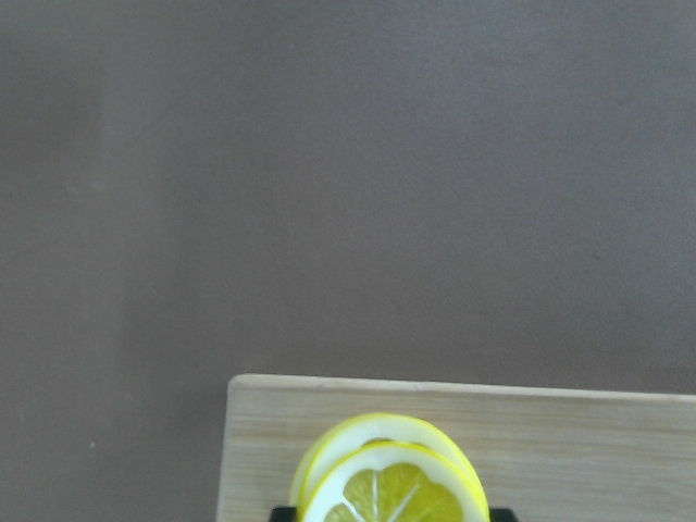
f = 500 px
Estimate the distance from the camera to pixel column 636, row 299. Use metres. Format: JSON
Answer: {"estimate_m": 0.185}
what depth is pixel column 334, row 320 at
Use metres. Format: JSON
Answer: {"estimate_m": 0.192}
I want to know how far the lemon at column 394, row 491 is from the camera. Use metres. Format: JSON
Answer: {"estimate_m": 0.132}
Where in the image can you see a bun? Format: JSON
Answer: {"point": null}
